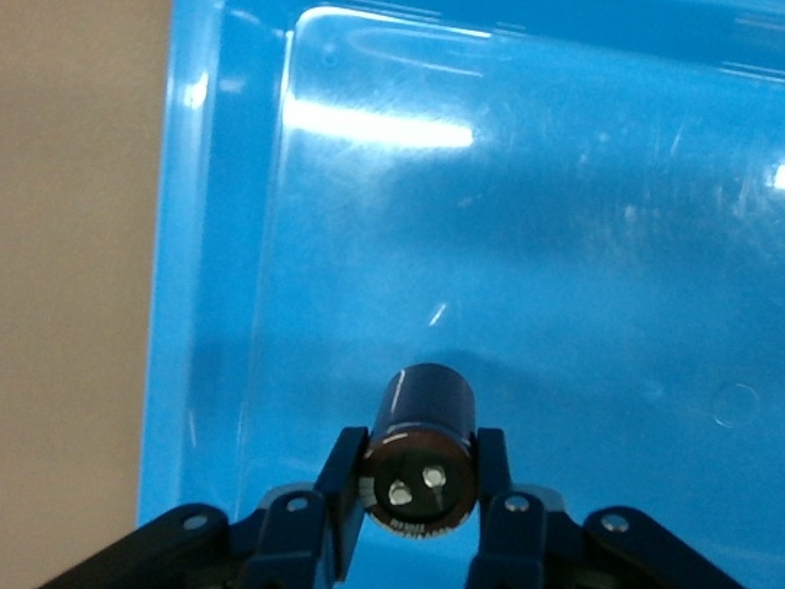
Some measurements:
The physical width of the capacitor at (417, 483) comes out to 0.026 m.
